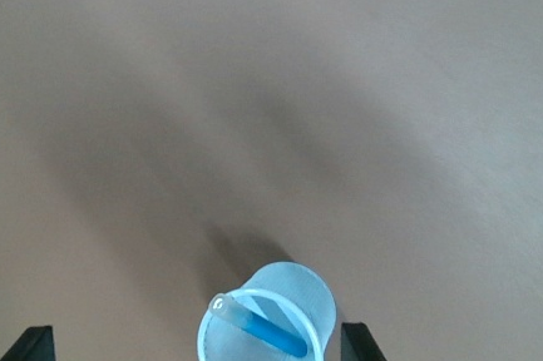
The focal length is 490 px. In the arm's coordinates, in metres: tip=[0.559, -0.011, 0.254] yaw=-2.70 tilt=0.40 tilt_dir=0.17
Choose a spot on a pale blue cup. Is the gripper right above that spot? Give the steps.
Pale blue cup: at (268, 356)
Spot straight below the gripper: (331, 221)
Error right in the picture ≈ -0.047 m
Error up in the picture ≈ -0.109 m
Picture right, in the arm's axes = (cos(yaw), sin(yaw)) = (cos(-2.70), sin(-2.70)) = (-0.904, -0.427)
Picture up, in the arm's axes = (-sin(yaw), cos(yaw)) = (0.427, -0.904)
Move = error right · picture right + error up · picture up = -0.047 · (-0.904, -0.427) + (-0.109) · (0.427, -0.904) = (-0.004, 0.119) m
Target = tip + move = (0.559, -0.011) + (-0.004, 0.119) = (0.555, 0.108) m
Distance to move = √((-0.004)² + 0.119²) = 0.119 m
Lined up (within 0.02 m)? 0.119 ≥ 0.02, so no
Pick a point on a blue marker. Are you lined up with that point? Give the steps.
Blue marker: at (261, 326)
Spot straight below the gripper: (331, 221)
Error right in the picture ≈ -0.041 m
Error up in the picture ≈ -0.069 m
Picture right, in the arm's axes = (cos(yaw), sin(yaw)) = (cos(-2.70), sin(-2.70)) = (-0.904, -0.427)
Picture up, in the arm's axes = (-sin(yaw), cos(yaw)) = (0.427, -0.904)
Move = error right · picture right + error up · picture up = -0.041 · (-0.904, -0.427) + (-0.069) · (0.427, -0.904) = (0.008, 0.080) m
Target = tip + move = (0.559, -0.011) + (0.008, 0.080) = (0.567, 0.069) m
Distance to move = √(0.008² + 0.080²) = 0.080 m
Lined up (within 0.02 m)? 0.080 ≥ 0.02, so no
